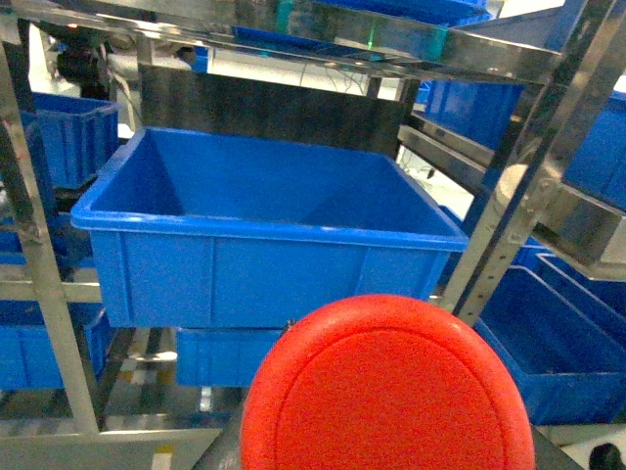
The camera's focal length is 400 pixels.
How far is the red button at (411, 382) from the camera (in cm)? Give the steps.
Actual size ≈ 4.7 cm
Endpoints: (252, 382), (514, 382)
Size in pixels = 514 - 252 = 262 px
Depth = focal length * actual size / size in pixels = 400 * 4.7 / 262 = 7.2 cm
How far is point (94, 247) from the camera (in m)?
0.428
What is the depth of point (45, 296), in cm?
57.4
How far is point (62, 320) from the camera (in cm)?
61.8
